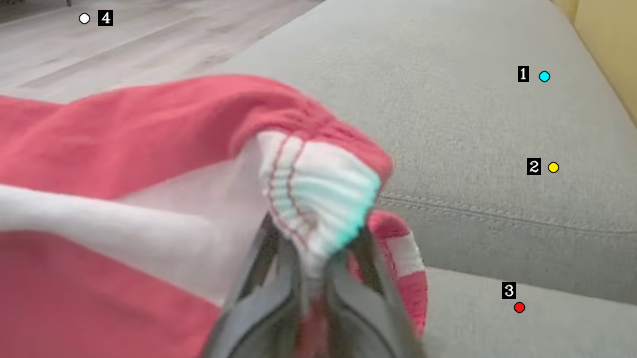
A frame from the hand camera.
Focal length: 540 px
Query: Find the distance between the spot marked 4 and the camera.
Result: 2675 millimetres
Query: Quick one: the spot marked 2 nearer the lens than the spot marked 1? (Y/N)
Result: Y
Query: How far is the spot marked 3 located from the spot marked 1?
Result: 495 millimetres
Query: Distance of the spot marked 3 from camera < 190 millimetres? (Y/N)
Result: N
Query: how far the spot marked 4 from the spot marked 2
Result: 2715 millimetres
